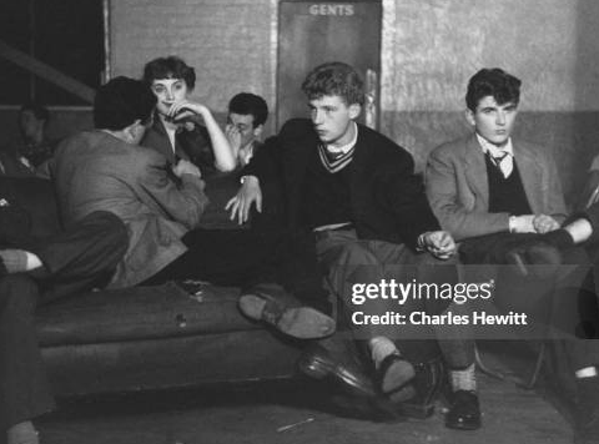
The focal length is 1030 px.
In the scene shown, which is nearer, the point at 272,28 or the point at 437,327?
the point at 437,327

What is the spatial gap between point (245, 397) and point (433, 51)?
16.2 ft

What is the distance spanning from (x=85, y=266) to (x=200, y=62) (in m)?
4.96

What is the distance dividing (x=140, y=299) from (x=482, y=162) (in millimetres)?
1734

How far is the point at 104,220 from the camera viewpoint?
166 inches

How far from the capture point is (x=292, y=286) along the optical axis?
4.34 metres

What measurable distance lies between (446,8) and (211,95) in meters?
2.15

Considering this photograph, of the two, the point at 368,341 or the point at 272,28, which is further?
the point at 272,28

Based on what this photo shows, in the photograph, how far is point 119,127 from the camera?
4.54m

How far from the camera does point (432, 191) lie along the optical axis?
487cm

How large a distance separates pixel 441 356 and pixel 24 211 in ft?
6.41

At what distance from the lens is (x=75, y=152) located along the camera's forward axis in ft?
14.8

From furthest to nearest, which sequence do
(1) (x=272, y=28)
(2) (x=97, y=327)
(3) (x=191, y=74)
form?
(1) (x=272, y=28) → (3) (x=191, y=74) → (2) (x=97, y=327)

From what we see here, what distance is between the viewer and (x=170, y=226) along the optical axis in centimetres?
453

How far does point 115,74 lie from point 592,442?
5940 mm

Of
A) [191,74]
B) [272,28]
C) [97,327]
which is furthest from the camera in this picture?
[272,28]

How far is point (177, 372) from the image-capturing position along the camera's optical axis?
4391 millimetres

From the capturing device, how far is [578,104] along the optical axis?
898 cm

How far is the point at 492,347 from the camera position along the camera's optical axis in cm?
565

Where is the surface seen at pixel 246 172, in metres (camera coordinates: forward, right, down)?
(4.93, -0.25, -0.24)

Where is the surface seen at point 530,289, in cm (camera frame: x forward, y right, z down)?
(459, 102, 30)

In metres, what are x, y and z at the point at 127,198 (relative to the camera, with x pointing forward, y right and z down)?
(4.44, -0.74, -0.10)

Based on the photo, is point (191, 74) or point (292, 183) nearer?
point (292, 183)
